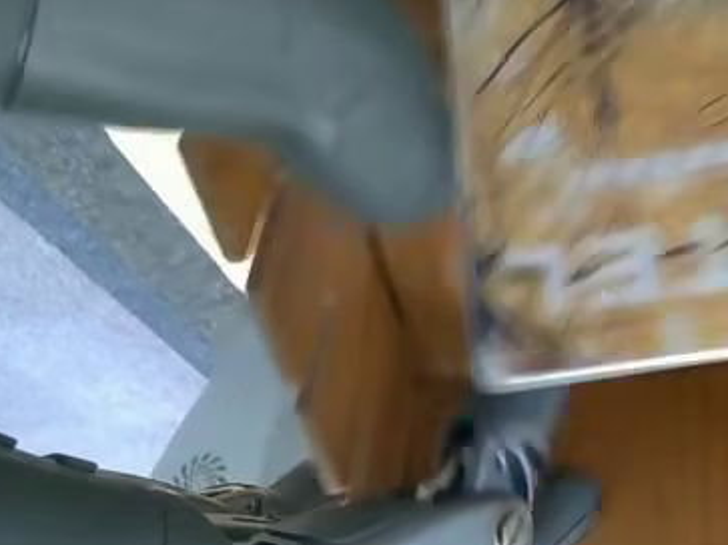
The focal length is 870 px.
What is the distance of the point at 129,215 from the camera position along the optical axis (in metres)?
1.602

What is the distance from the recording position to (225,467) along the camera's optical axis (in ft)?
3.891

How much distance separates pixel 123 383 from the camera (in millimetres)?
2223

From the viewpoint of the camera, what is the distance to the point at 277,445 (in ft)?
3.883

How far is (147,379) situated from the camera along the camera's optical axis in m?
2.167

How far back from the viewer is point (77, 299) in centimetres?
189.2

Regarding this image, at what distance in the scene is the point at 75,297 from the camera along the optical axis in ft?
6.177

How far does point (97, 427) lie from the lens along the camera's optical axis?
8.206 ft

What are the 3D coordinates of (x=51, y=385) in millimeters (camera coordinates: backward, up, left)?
(-2301, -300, 812)

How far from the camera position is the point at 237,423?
1.223 metres
